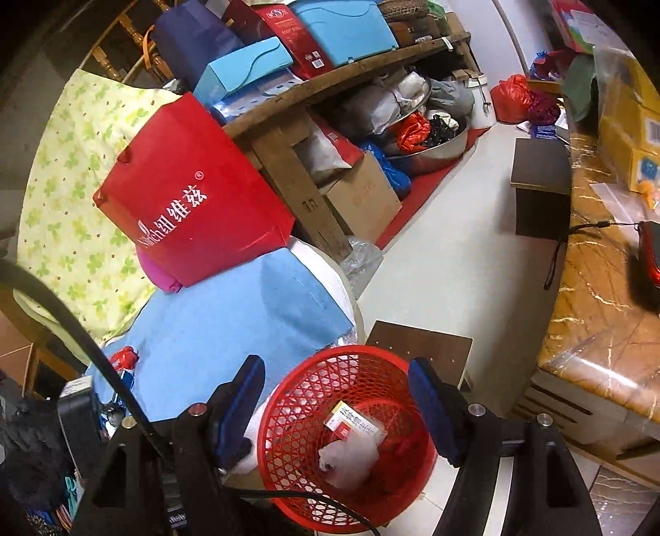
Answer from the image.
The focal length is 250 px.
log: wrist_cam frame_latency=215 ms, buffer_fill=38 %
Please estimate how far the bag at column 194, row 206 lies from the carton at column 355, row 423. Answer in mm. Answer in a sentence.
distance from the bag at column 194, row 206 to the carton at column 355, row 423 is roughly 424 millimetres
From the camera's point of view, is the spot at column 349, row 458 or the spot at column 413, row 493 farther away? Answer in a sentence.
Of the spot at column 413, row 493 and the spot at column 349, row 458, the one farther from the camera is the spot at column 349, row 458.
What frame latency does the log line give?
215 ms
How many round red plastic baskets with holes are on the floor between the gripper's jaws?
one basket
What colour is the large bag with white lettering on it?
red
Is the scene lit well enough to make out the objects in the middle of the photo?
Yes, the middle of the photo is bright enough to make out the objects clearly.
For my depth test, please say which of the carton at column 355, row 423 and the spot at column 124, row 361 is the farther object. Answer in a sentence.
Of the carton at column 355, row 423 and the spot at column 124, row 361, the one sitting further away is the spot at column 124, row 361.
